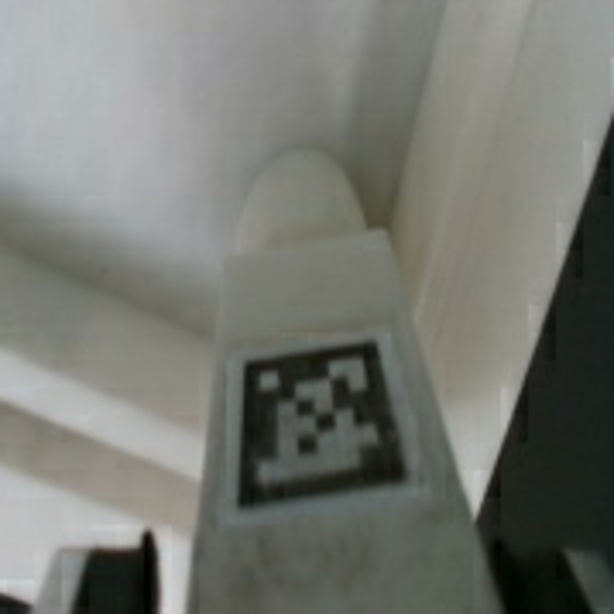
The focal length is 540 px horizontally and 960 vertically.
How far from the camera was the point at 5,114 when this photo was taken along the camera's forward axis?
118 mm

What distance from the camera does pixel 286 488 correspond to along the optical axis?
0.07 m

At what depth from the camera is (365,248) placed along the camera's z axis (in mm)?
95

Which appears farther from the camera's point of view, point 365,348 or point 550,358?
point 550,358

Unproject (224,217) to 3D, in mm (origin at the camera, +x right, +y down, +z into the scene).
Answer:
(-20, -12, 128)

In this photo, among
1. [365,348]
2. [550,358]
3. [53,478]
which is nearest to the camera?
[365,348]

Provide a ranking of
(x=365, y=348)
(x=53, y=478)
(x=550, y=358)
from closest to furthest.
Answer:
(x=365, y=348), (x=53, y=478), (x=550, y=358)

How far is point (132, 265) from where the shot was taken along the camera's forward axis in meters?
0.13

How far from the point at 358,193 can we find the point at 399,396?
0.06 meters

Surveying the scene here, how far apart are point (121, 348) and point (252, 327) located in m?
0.05

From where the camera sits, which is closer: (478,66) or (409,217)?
(478,66)

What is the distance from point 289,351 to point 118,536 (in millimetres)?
59

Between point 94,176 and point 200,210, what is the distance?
24 millimetres

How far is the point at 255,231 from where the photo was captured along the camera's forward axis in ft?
0.38

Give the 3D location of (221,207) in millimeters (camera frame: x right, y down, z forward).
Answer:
(-20, -13, 127)

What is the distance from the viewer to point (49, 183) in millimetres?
122

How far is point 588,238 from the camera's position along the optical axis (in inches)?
5.56

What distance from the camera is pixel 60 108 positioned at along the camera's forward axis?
0.389ft

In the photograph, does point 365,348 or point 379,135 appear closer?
point 365,348

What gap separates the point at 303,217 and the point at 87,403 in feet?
0.16

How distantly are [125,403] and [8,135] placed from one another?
0.04 m

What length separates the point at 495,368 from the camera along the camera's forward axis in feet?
0.38

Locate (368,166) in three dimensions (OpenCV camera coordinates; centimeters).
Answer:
(1.5, -1.9, 12.8)
